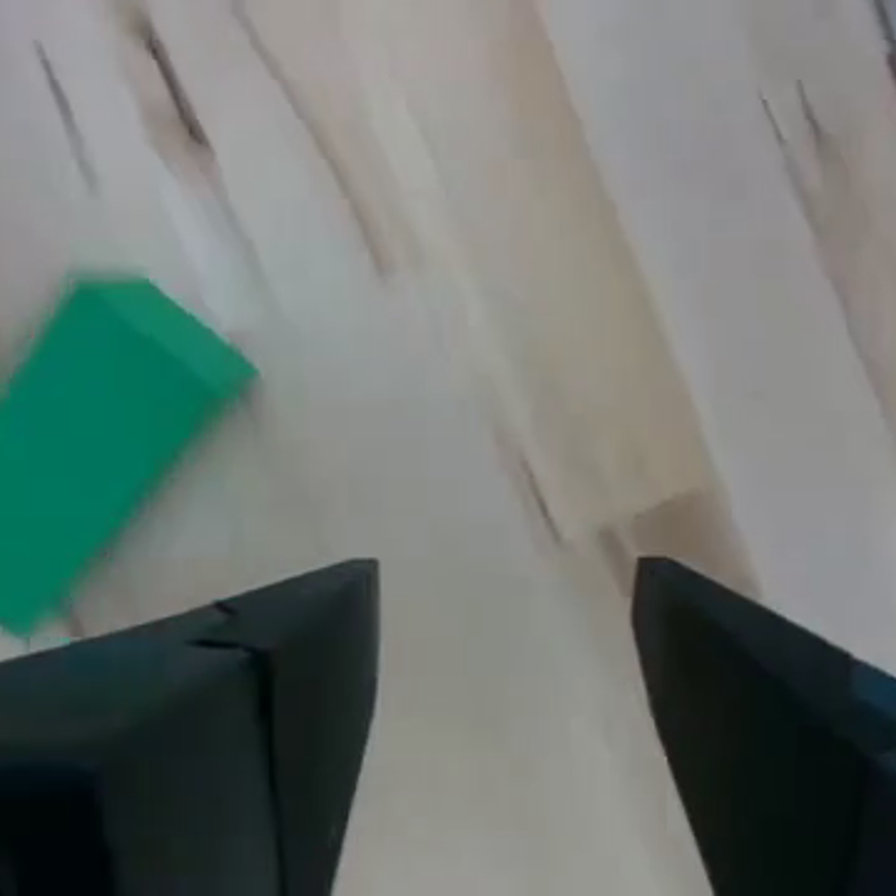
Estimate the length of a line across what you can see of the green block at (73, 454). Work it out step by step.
Physical size: about 2.9 cm
Edges: (0, 396), (141, 507)
Size in pixels = sqrt((141 - 0)^2 + (507 - 396)^2) = 179 px
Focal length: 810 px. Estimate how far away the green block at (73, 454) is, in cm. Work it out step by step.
Distance = focal length * physical size / size in pixels = 810 * 2.9 / 179 = 13.1 cm
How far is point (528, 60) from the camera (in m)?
0.17
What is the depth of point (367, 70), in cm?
16.6
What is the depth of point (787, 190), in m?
0.18
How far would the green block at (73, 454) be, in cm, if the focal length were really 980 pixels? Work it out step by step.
Distance = focal length * physical size / size in pixels = 980 * 2.9 / 179 = 15.9 cm
